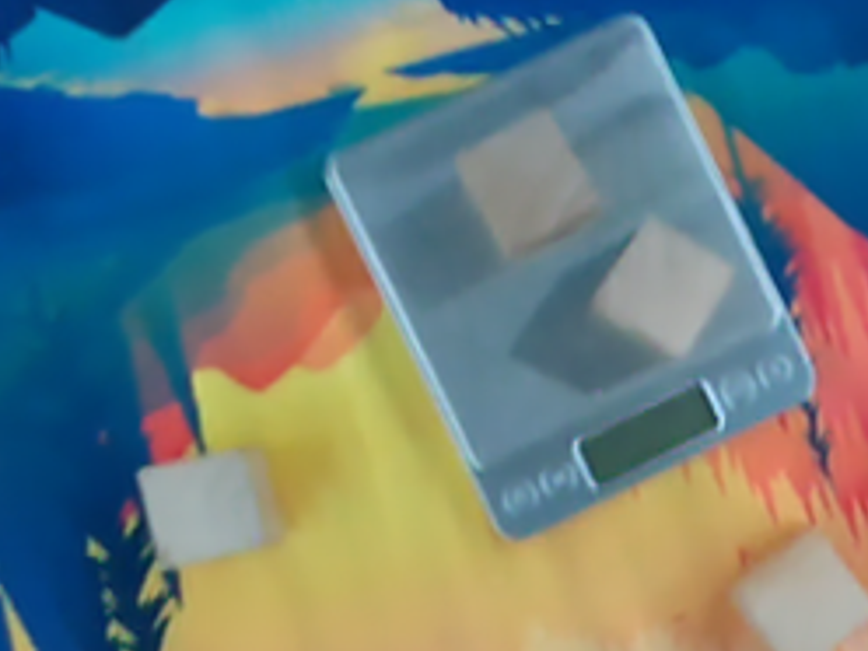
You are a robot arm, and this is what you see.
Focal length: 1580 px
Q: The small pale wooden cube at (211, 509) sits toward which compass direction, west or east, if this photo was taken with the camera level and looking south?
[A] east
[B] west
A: [A] east
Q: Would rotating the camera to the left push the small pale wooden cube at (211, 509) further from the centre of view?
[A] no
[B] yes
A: [A] no
